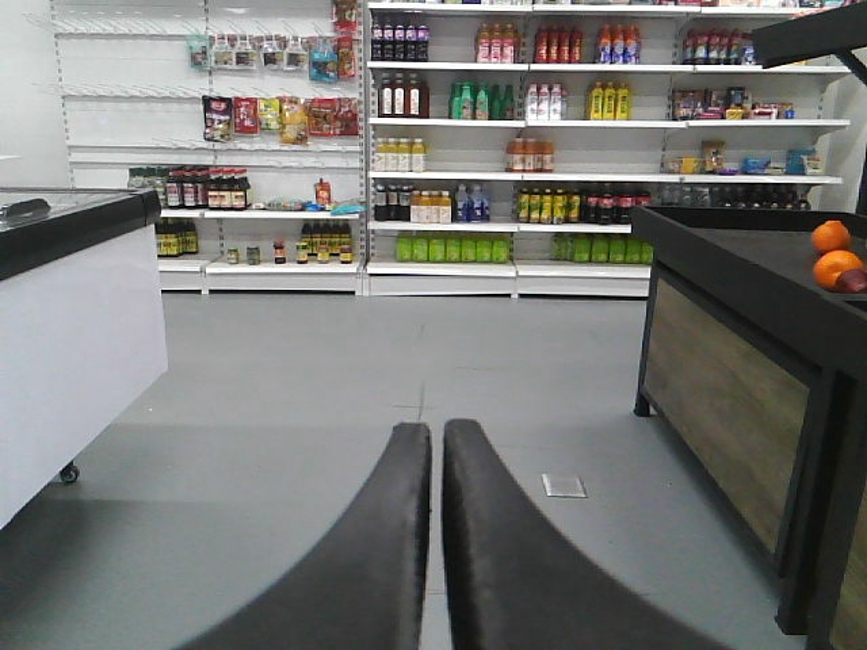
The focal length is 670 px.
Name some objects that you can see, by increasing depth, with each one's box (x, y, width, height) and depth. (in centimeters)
1. orange fruit: [813, 251, 51, 39]; 139.4 cm
2. white checkout counter: [0, 188, 168, 340]; 144.8 cm
3. orange fruit: [811, 219, 40, 34]; 176.7 cm
4. yellow bottle: [615, 83, 16, 38]; 380.0 cm
5. yellow bottle: [601, 83, 17, 38]; 380.6 cm
6. yellow bottle: [588, 81, 16, 40]; 381.2 cm
7. small glass jar: [247, 246, 13, 19]; 395.1 cm
8. snack bag: [202, 96, 31, 46]; 399.9 cm
9. snack bag: [259, 98, 21, 33]; 400.3 cm
10. snack bag: [233, 98, 27, 37]; 400.6 cm
11. snack bag: [280, 96, 28, 49]; 400.9 cm
12. green bottle: [591, 234, 19, 30]; 405.9 cm
13. green bottle: [572, 233, 20, 30]; 406.1 cm

